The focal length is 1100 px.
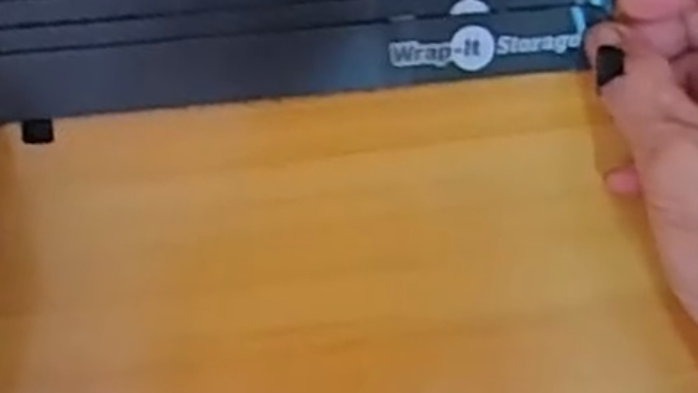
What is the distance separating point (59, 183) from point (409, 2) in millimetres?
113

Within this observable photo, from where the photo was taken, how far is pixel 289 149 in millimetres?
320

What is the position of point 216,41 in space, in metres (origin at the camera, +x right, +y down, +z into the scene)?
(-0.038, -0.044, 0.315)

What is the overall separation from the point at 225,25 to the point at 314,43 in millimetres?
26

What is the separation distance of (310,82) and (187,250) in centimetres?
6.0

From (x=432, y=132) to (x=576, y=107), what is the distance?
1.69 inches

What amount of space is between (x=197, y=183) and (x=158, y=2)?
5.3 cm

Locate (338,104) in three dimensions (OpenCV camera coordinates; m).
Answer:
(-0.003, -0.027, 0.320)

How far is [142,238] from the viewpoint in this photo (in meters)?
0.32

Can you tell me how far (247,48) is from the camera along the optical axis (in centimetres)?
31.6

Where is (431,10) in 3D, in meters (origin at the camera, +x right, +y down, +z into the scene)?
(0.024, -0.054, 0.316)

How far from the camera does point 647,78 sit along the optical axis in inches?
11.38

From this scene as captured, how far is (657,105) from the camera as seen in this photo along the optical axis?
0.28 m

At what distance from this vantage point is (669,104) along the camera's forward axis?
0.934 ft

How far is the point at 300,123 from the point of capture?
320mm

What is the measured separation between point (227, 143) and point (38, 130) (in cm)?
5.3

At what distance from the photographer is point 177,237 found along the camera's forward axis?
0.32 metres

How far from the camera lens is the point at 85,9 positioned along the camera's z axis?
0.31 metres
